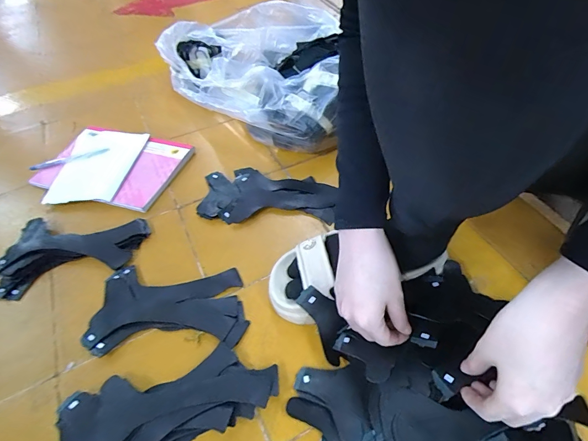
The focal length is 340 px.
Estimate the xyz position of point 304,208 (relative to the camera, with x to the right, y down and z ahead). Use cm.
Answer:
(1.9, -2.1, 57.8)

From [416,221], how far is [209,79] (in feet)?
1.709

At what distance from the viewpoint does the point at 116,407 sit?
0.401m

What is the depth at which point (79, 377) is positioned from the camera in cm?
44.0

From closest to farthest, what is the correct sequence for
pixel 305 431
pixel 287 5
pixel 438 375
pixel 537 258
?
pixel 438 375, pixel 305 431, pixel 537 258, pixel 287 5

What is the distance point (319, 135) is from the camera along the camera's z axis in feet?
1.993

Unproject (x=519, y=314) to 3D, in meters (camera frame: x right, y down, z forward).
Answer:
(0.169, 0.070, 0.245)

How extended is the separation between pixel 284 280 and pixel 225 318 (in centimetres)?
9.2

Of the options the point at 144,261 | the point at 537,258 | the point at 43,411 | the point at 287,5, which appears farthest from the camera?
the point at 287,5

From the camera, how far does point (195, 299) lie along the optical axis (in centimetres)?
48.6

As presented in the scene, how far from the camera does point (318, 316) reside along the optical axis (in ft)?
1.393

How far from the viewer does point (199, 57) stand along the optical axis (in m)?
0.820

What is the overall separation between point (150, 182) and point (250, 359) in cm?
36.9

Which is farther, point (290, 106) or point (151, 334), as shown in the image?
point (290, 106)

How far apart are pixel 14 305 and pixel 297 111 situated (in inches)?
20.27

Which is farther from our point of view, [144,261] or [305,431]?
[144,261]

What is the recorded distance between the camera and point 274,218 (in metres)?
0.573

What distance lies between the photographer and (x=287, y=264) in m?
0.469

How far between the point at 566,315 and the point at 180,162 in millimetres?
616

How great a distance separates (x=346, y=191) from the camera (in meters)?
0.368

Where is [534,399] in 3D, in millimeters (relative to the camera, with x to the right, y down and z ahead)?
(180, 133, 244)

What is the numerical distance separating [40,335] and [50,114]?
0.539m

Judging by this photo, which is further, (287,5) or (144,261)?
(287,5)
